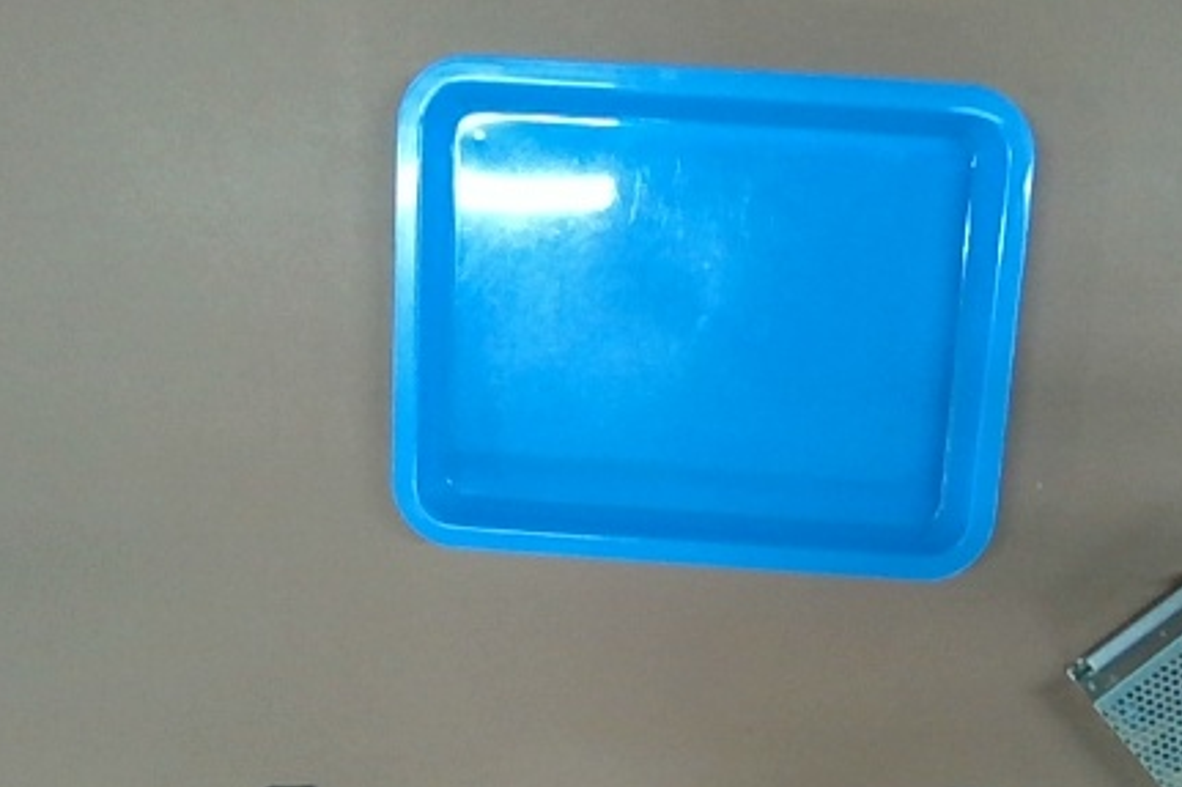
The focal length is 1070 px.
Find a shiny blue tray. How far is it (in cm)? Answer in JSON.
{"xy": [706, 311], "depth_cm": 59.8}
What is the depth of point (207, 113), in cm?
58.4
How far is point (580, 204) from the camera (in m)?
0.59
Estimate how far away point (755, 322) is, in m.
0.60
